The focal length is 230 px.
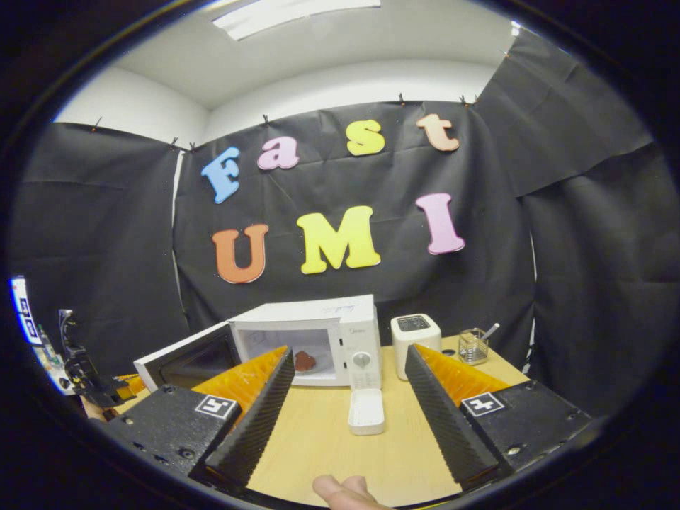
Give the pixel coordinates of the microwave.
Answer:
(309, 336)

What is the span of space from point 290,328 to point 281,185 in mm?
862

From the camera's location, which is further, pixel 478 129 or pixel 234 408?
pixel 478 129

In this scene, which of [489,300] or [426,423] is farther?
[489,300]

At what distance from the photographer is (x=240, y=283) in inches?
41.48

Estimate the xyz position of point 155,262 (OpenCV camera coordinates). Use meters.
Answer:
(-0.994, 0.038, 0.926)

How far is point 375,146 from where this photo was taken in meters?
1.056

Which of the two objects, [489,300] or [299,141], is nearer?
[489,300]

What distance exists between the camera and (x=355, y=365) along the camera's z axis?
48.8 cm

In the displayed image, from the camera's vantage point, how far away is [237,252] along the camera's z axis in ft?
3.535

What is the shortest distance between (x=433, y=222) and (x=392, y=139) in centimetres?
56.3

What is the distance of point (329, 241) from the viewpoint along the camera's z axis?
105.2cm

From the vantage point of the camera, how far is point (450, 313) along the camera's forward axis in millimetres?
898

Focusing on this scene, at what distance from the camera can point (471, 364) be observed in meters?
0.516

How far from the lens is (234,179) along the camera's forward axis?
111.5 cm

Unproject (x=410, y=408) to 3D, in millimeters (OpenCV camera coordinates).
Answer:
(162, 398, 390)

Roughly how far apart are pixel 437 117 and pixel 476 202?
623 mm

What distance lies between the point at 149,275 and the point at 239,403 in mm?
1273
